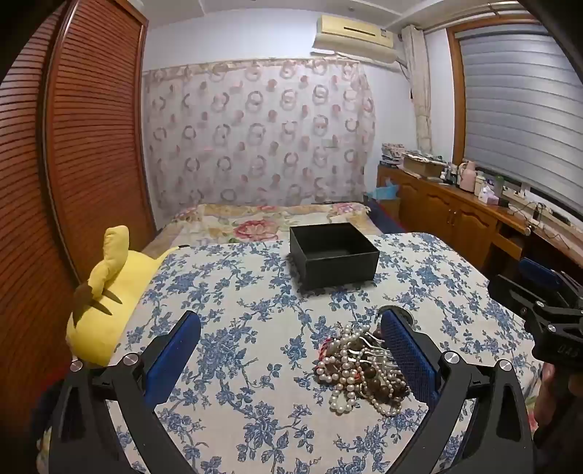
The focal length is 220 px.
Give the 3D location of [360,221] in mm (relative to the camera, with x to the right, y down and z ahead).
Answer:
(428, -167, 1336)

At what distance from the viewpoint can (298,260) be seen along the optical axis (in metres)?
0.385

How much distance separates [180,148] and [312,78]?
4.720 feet

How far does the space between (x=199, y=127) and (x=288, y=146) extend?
88.2 centimetres

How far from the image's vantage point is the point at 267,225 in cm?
130.5

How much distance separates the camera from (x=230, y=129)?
1837 mm

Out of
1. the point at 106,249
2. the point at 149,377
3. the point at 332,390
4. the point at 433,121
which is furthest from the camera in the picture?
the point at 433,121

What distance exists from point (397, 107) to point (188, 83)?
2.188 metres

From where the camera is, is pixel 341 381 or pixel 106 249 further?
pixel 106 249

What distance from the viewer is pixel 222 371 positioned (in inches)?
8.70

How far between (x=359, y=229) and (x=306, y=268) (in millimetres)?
1003

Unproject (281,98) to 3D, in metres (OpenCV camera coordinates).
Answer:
(-0.088, -1.406, 1.773)

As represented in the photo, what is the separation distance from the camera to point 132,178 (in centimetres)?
94.5

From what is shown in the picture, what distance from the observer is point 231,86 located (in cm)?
164.1

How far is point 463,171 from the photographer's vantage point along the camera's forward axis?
4.285 feet

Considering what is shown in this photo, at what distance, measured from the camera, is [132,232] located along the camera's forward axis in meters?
0.957

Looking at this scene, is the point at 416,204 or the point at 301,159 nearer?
the point at 416,204

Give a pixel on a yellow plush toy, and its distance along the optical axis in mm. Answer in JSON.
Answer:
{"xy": [106, 291], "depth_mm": 435}
